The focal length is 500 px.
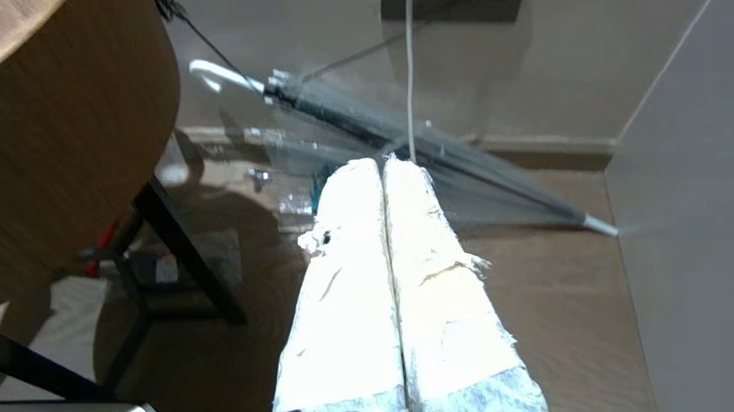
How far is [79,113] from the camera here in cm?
30.1

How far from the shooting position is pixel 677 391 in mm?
681

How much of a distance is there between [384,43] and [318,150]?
0.189 meters

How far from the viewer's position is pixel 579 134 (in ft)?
2.775

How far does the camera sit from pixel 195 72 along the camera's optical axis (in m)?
0.732

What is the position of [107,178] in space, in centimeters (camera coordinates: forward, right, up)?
(34.2, -18.3, 1.9)

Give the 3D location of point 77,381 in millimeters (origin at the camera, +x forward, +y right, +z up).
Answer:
(580, -349, -211)

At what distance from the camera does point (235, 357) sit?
749 mm

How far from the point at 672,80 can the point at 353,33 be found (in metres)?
0.426

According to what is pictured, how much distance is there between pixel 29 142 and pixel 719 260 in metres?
0.677

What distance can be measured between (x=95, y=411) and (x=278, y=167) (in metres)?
0.440

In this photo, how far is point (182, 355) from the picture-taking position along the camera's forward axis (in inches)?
29.56

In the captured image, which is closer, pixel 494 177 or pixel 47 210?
pixel 47 210

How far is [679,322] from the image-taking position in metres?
0.676

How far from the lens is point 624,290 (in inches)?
31.32

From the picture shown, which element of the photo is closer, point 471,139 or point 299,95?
point 299,95

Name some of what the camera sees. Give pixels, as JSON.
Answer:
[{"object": "folded clear umbrella", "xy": [428, 149]}]
